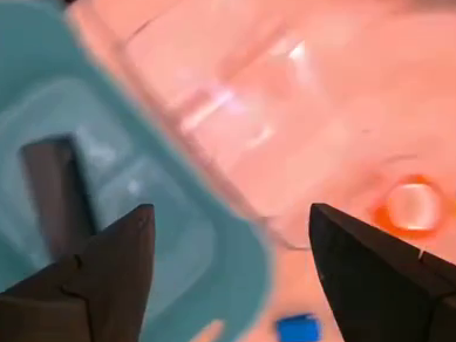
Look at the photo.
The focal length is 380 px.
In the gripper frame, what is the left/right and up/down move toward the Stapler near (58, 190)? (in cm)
left 11.8 / down 7.5
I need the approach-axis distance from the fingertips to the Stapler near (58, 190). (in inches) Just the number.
6.8
